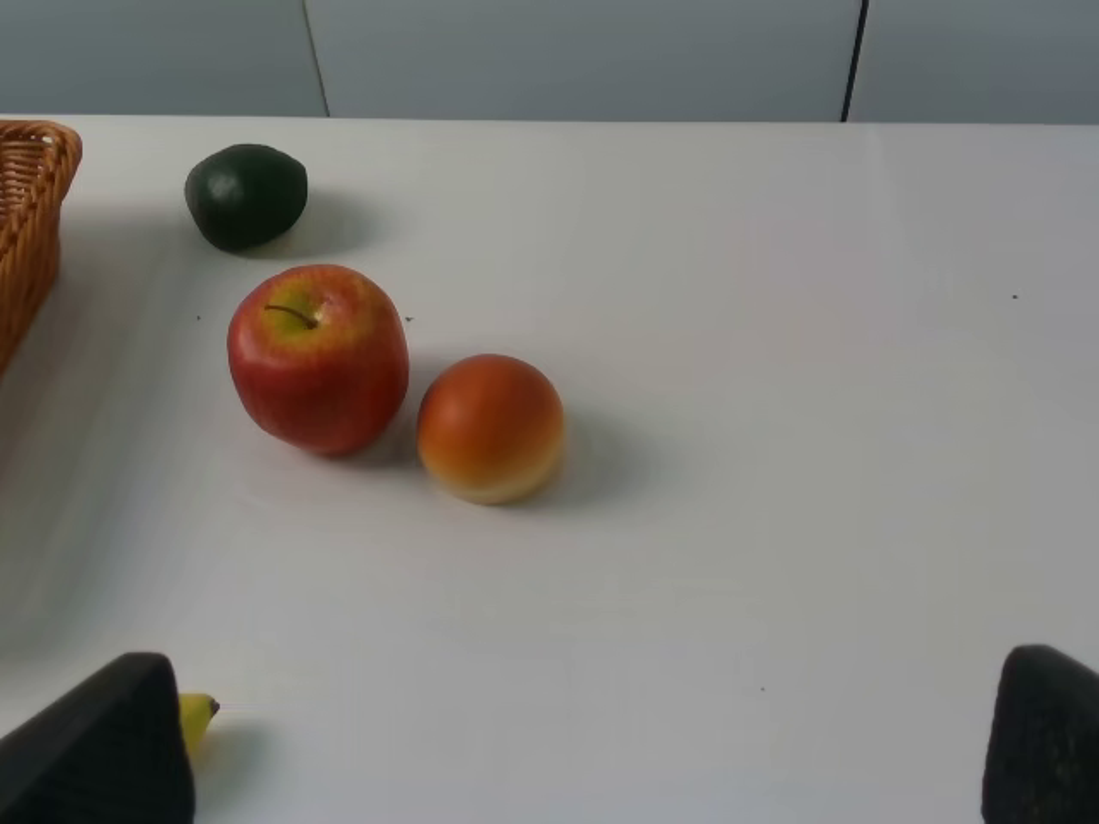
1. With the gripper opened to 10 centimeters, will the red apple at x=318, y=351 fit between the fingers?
Yes.
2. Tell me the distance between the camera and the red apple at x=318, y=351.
44.2 centimeters.
